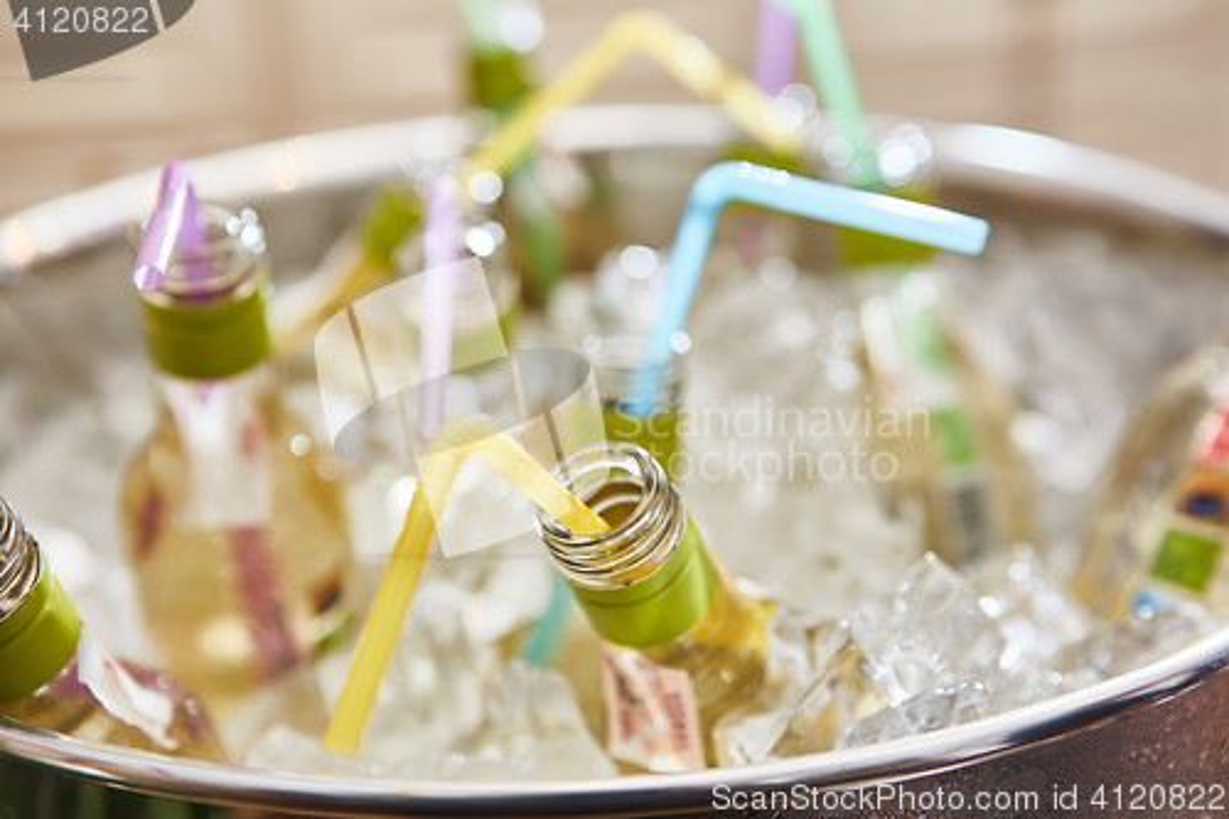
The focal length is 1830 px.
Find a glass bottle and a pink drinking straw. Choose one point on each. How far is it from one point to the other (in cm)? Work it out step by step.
Glass bottle: pixel (229, 483), depth ≈ 50.4 cm
Pink drinking straw: pixel (438, 301), depth ≈ 43.3 cm
Offset in the image plane ≈ 7.9 cm
Depth offset = 50.4 − 43.3 = 7.1 cm
Total distance = √(offset in the image plane² + depth offset²) = √(7.9² + 7.1²) = 10.6 cm
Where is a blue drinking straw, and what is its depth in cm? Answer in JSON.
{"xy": [782, 202], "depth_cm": 42.2}
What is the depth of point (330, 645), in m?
0.502
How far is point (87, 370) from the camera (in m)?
0.609
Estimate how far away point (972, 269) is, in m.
0.656
